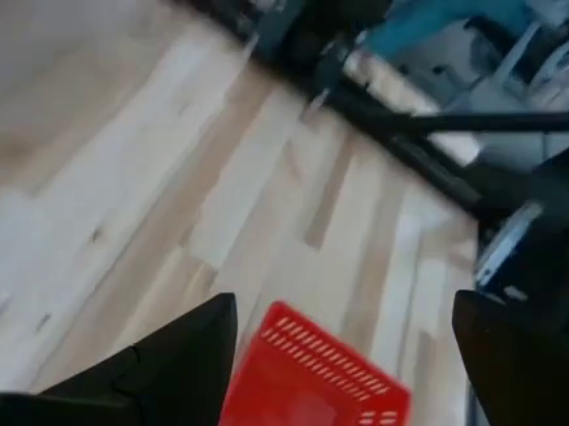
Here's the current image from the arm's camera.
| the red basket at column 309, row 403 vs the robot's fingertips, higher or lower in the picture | lower |
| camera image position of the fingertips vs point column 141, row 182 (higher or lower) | lower |
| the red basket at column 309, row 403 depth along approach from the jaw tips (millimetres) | 202 |
